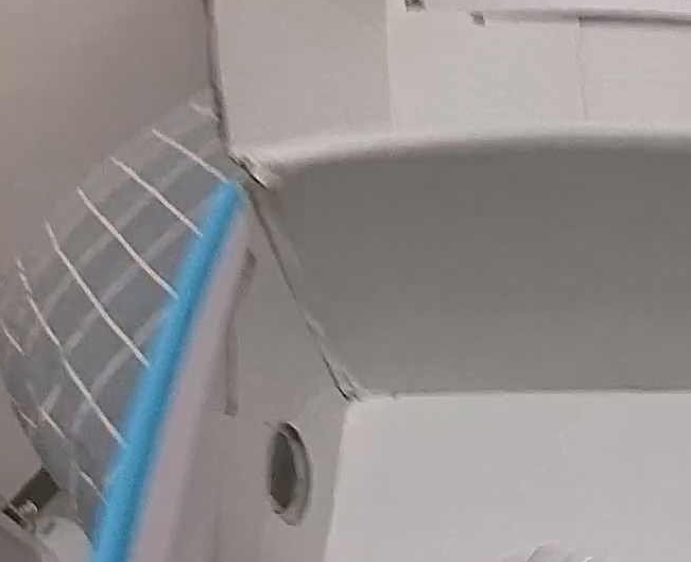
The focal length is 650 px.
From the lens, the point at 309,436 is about twenty-three centimetres away.
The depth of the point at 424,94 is forty centimetres.
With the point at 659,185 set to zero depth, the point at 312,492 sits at six centimetres.
